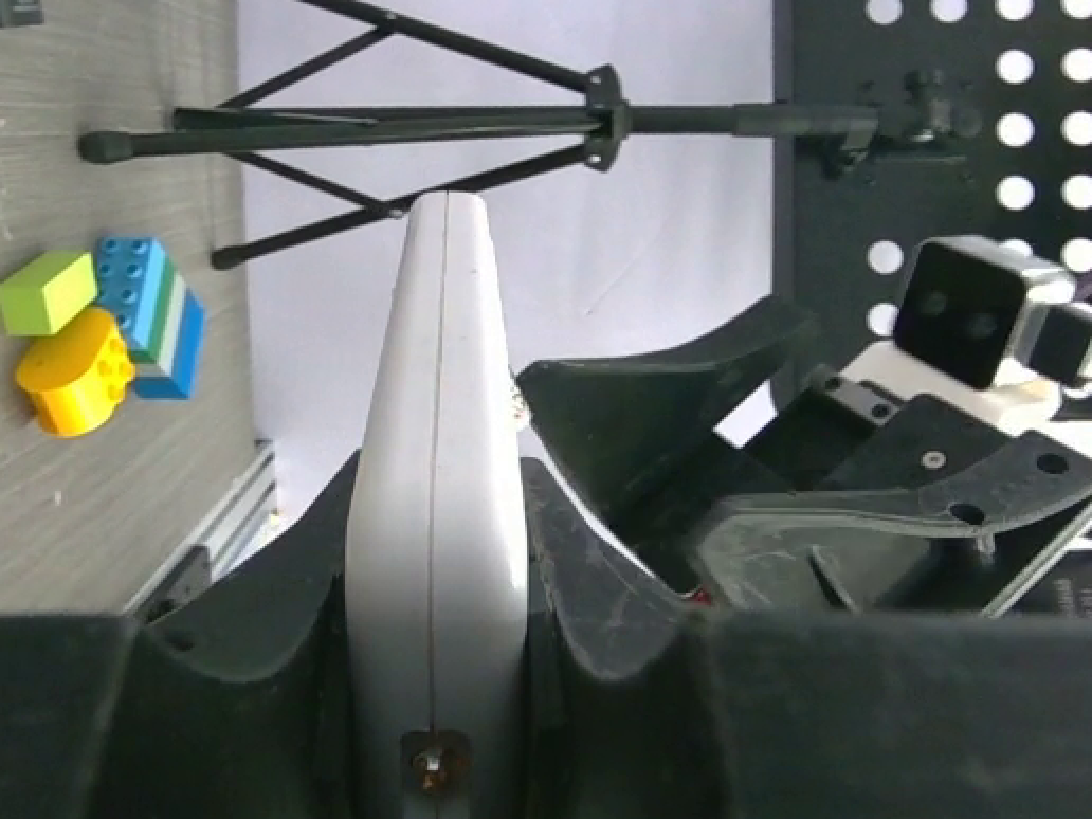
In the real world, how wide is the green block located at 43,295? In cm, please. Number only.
3.5
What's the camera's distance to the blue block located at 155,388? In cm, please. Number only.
57.3
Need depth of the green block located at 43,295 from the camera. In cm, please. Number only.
42.5
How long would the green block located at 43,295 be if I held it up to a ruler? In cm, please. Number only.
5.4
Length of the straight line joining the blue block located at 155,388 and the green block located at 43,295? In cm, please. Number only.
15.7
